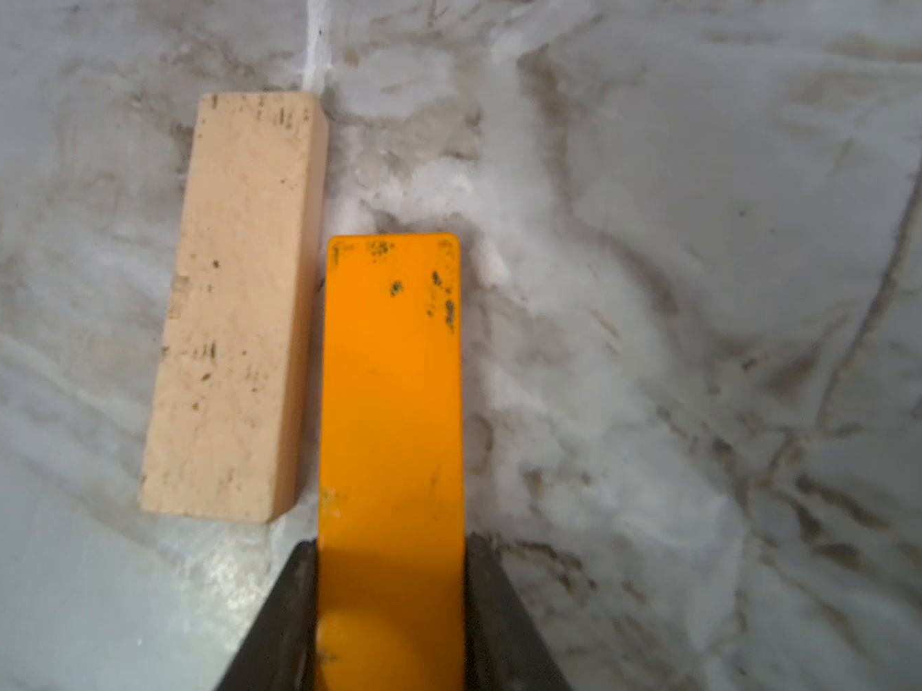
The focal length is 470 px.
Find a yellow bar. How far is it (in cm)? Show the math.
Position in the image: (390, 440)
Edges: (320, 475), (462, 475)
Size in the image = 462 − 320 = 142 px
Real size ≈ 2.7 cm
Distance from the camera = focal length × real size ÷ size in the image = 470 × 2.7 ÷ 142 = 8.9 cm
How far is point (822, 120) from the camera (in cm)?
10.7
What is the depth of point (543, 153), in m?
0.114
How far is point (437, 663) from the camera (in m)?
0.082
